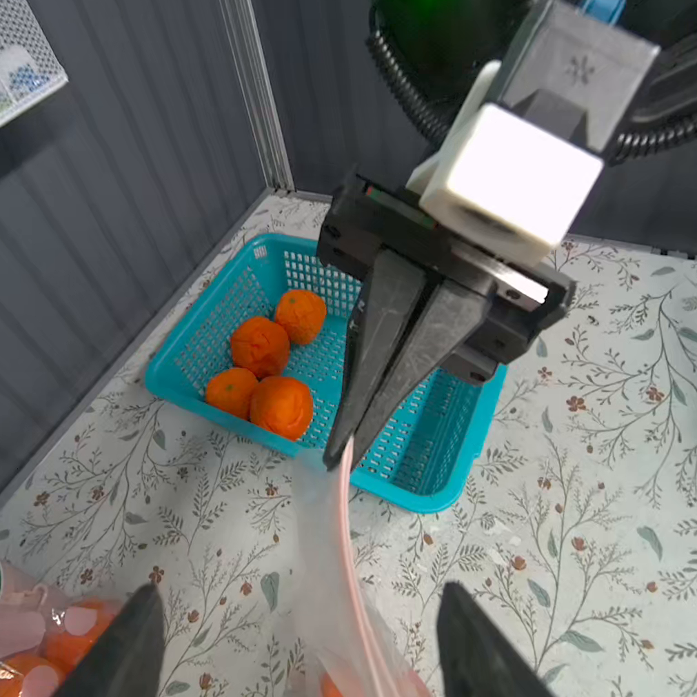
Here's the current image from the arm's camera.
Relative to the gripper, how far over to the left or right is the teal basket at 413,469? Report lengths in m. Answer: That's 0.125 meters to the right.
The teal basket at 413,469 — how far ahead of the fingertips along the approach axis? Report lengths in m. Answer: Looks like 0.322 meters.
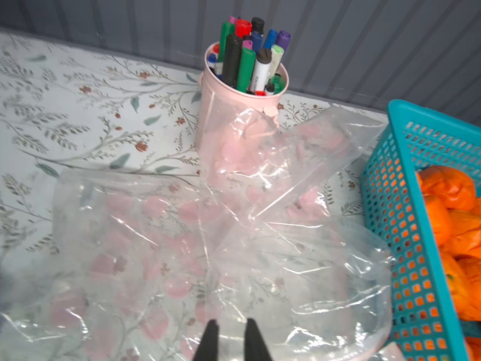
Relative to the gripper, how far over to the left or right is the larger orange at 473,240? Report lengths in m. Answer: That's 0.301 meters to the right.
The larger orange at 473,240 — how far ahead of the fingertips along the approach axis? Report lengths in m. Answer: Looks like 0.167 meters.
